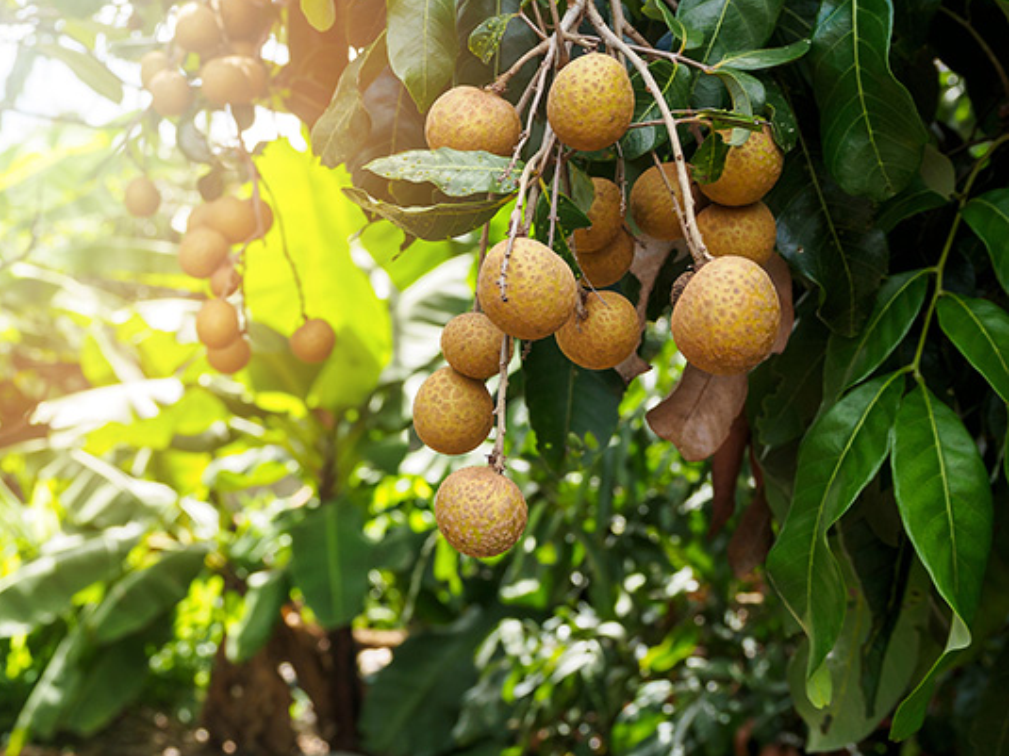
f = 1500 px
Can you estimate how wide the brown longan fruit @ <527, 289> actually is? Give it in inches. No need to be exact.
~1in.

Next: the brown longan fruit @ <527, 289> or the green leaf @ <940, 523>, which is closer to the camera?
The brown longan fruit.

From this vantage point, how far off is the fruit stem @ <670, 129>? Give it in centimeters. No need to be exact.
~36cm.

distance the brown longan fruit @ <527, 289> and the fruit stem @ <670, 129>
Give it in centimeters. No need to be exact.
~5cm.

